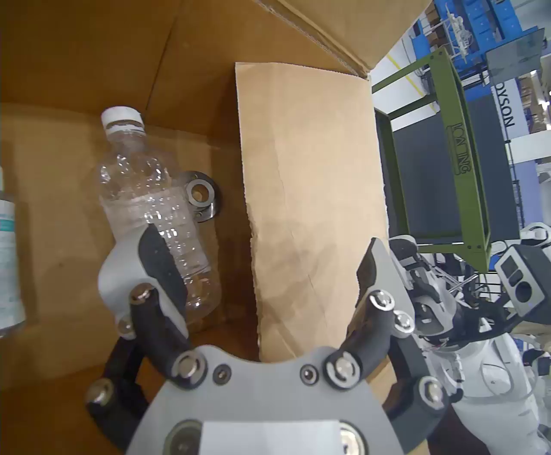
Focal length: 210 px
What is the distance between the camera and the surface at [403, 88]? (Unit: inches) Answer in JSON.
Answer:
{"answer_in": 115.2}
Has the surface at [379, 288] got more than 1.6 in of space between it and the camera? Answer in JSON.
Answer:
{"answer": true}
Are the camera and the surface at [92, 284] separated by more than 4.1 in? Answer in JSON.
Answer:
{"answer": true}
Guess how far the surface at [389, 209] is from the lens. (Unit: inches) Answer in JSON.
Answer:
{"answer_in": 41.6}
